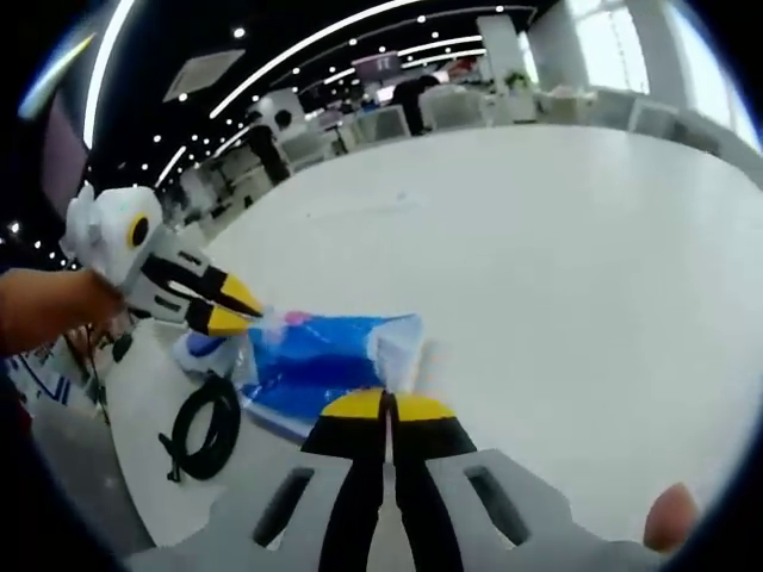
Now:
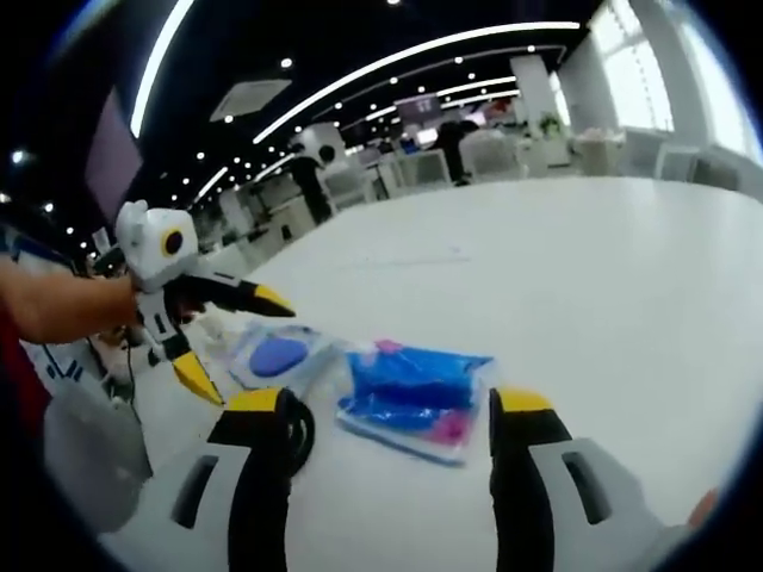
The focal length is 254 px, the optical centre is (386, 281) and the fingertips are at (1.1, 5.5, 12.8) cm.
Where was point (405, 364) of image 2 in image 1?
[312, 337]
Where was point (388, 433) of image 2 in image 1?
[294, 423]
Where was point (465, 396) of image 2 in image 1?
[371, 368]
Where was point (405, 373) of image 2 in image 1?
[312, 348]
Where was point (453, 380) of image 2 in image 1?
[357, 352]
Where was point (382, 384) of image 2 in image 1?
[285, 364]
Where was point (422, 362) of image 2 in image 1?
[330, 333]
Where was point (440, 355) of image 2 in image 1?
[350, 322]
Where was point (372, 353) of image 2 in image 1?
[279, 327]
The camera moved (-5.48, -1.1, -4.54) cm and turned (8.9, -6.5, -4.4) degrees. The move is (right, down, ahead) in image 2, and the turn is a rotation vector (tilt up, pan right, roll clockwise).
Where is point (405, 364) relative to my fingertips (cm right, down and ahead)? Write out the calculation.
Same point in image 1: (312, 337)
Lens distortion: small
Without the rotation = (312, 337) rotated by (-8.9, 6.5, 4.4) degrees = (334, 373)
Parallax in x = 334 - 405 = -71 px
Pixels from centre = 334 - 386 = -52 px
Depth = (focal length * move right - pixels from centre * move ahead) / parallax = (254 * (-5.48) - (-52) * (-4.54)) / (-71) = (-1391.92 - 236.08) / (-71) = -1628 / (-71) = 22.9 cm
Right of the camera: about 1.8 cm
Down from the camera: about 7.8 cm
From the fingertips = (right, down, depth) - fingertips = (1.8, 7.8, 22.9) - (1.1, 5.5, 12.8) = (0.7, 2.3, 10.1) cm
Between the fingers? no
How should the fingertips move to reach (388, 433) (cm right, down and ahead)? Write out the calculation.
Same point in image 1: (294, 423)
Lens distortion: too large to triangulate
Depth: about 18.5 cm
Right of the camera: about 0.1 cm
Down from the camera: about 12.8 cm
From the fingertips = (right, down, depth) - fingertips = (0.1, 12.8, 18.5) - (1.1, 5.5, 12.8) = (-1.0, 7.3, 5.7) cm
Between the fingers? no
